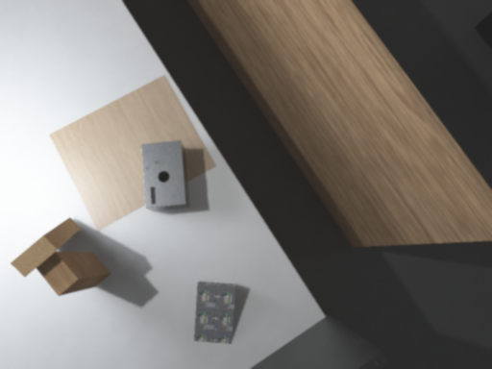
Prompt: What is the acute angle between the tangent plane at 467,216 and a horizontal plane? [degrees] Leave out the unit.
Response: 90

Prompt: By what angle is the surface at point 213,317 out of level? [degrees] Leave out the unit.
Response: 20

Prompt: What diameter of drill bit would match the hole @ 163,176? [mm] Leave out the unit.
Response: 29

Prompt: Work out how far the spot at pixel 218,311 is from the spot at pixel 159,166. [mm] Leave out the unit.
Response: 381

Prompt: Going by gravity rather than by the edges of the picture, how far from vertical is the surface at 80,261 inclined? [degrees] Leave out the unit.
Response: 0

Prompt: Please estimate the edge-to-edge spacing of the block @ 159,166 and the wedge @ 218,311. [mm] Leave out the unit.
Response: 189

